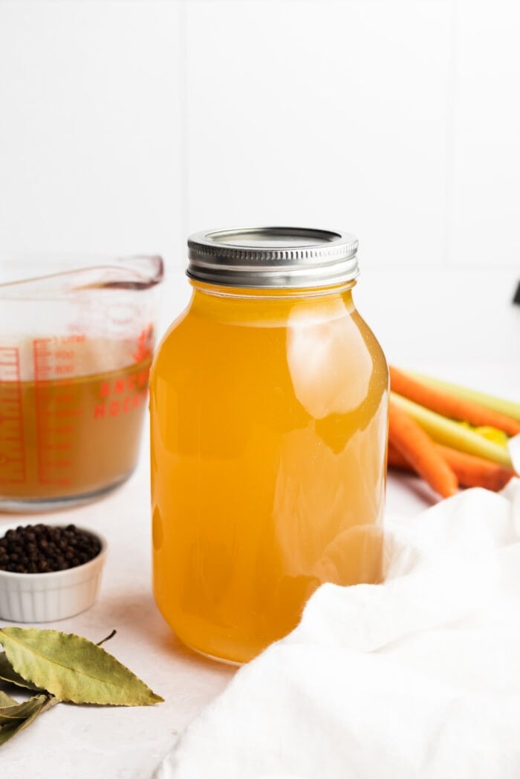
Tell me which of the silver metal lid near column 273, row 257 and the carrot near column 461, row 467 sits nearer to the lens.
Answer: The silver metal lid.
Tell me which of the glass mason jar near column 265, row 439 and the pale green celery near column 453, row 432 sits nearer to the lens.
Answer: The glass mason jar.
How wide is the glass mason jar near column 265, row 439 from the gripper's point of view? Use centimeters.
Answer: 9.6 cm.
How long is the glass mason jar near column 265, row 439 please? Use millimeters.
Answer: 180 mm.
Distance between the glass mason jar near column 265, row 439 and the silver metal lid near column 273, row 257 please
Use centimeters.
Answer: 7.4 cm.
